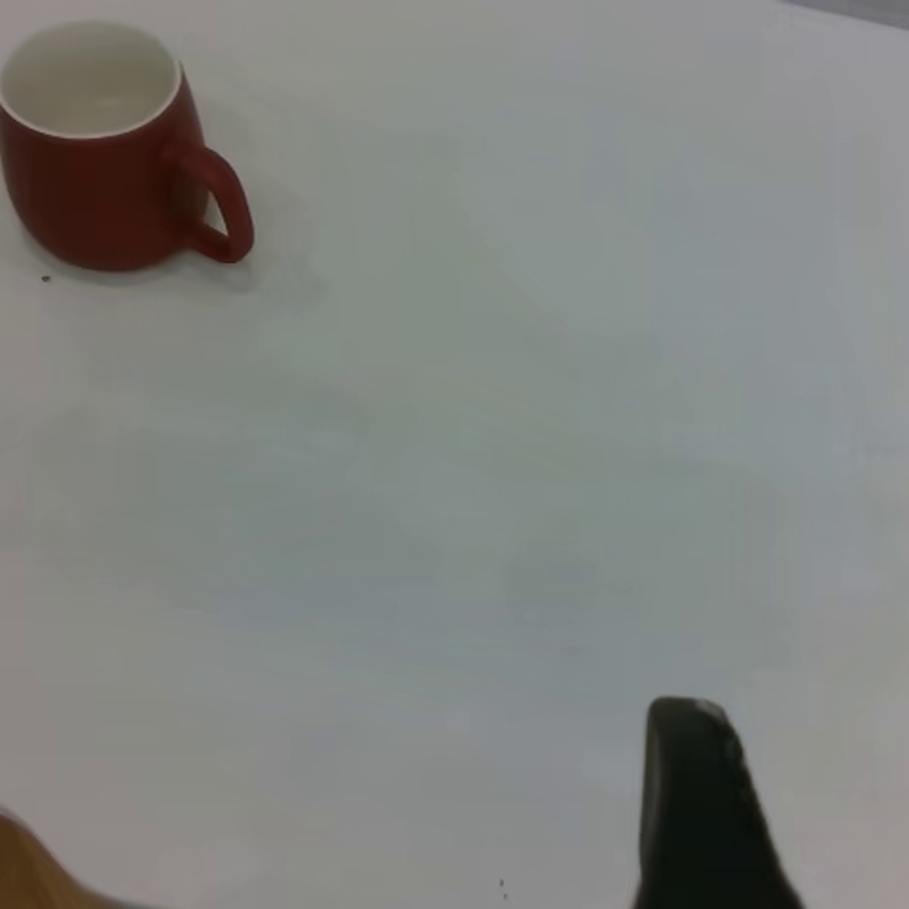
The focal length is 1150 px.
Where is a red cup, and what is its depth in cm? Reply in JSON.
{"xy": [108, 165], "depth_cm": 51.9}
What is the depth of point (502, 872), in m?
0.453
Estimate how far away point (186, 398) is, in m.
0.549
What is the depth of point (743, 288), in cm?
61.4
